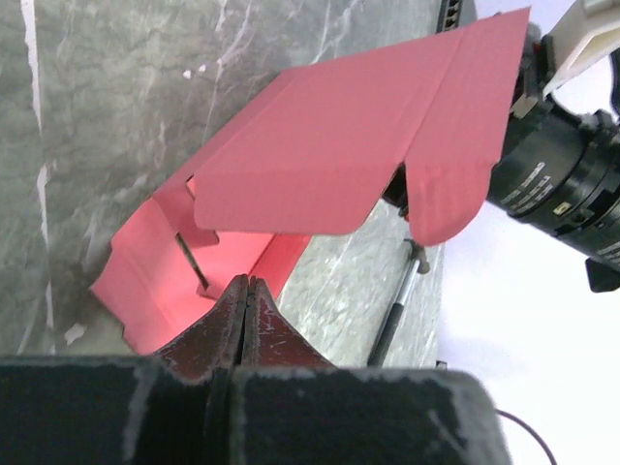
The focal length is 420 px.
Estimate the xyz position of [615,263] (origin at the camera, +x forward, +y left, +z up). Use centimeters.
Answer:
(23.0, -15.7, -1.6)

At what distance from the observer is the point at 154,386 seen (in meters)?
0.036

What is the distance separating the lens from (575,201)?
21.6 centimetres

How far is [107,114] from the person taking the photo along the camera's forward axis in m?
0.155

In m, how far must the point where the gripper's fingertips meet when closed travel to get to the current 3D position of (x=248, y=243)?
0.086

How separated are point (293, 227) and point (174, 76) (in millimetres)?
97

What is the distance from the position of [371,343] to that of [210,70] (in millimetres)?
313

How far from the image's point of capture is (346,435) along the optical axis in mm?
31

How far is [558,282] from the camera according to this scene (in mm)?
639

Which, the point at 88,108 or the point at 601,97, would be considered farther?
the point at 601,97

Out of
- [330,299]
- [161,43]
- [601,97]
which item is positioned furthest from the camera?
[601,97]

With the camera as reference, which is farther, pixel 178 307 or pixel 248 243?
pixel 248 243

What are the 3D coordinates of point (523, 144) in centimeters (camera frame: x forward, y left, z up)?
(20.8, -10.1, 4.1)

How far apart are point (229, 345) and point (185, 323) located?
123 mm

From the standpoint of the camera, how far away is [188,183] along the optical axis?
0.545ft

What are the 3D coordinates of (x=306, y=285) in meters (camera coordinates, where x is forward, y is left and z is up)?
(0.301, 0.003, -0.038)

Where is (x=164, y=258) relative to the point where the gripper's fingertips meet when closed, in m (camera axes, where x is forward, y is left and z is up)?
(0.035, 0.044, 0.007)

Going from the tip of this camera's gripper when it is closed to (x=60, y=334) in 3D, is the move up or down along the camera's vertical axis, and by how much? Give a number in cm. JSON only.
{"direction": "down", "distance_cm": 2.0}

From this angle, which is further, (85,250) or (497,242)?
(497,242)

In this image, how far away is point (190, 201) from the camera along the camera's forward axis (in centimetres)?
17.1

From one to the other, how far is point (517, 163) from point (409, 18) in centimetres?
28.9

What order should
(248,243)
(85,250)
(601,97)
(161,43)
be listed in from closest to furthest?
(85,250) < (161,43) < (248,243) < (601,97)

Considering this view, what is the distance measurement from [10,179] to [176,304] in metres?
0.090

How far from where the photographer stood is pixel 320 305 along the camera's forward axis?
322mm

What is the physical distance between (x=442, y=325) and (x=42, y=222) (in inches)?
27.60

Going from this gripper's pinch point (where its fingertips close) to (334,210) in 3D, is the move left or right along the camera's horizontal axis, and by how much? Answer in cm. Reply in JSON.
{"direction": "right", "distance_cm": 2.8}

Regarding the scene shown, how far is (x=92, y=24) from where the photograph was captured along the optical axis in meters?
0.146
